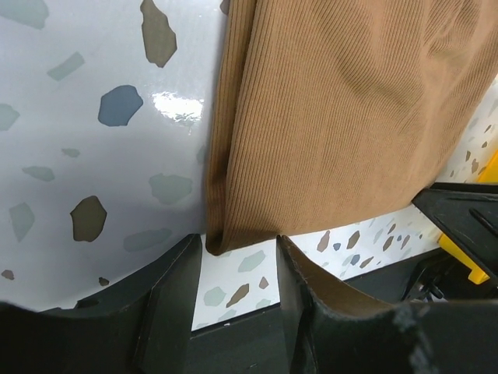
Q1. In this wrist-cam shot, is the tan cloth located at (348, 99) right of the fingers?
A1. Yep.

Q2. would 0.7 inches of forward travel leave the gripper short of the tan cloth
A2. Yep.

